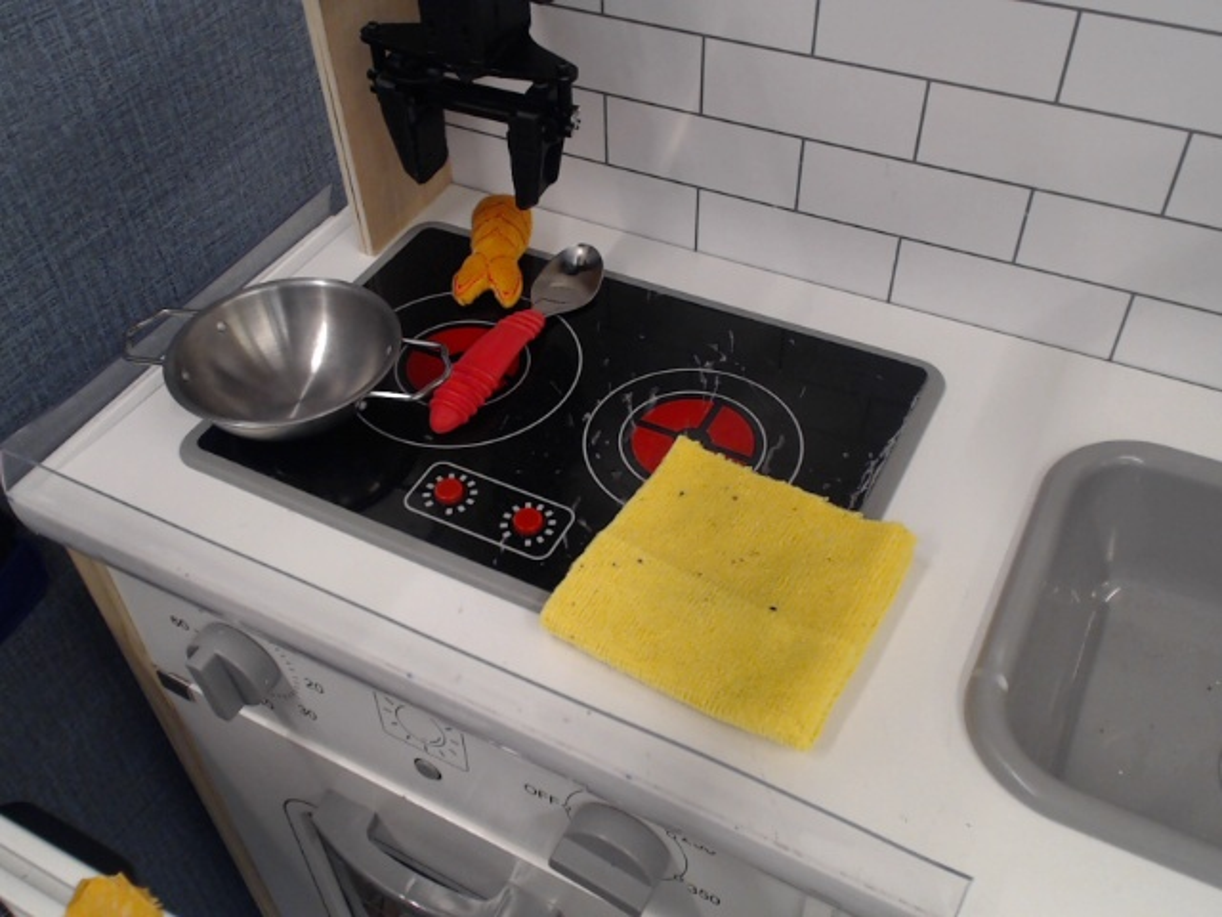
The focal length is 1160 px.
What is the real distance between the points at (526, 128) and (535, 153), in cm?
1.2
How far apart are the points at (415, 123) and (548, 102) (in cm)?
7.0
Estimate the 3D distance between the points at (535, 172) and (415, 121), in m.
0.064
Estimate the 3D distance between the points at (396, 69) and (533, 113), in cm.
7.1
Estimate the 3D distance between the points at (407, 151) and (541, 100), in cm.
7.8
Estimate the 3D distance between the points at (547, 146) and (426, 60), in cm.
6.1
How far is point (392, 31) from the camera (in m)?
0.505
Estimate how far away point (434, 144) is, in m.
0.543
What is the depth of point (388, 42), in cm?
49.9
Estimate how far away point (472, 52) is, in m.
0.477
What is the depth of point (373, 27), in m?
0.508
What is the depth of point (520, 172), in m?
0.509
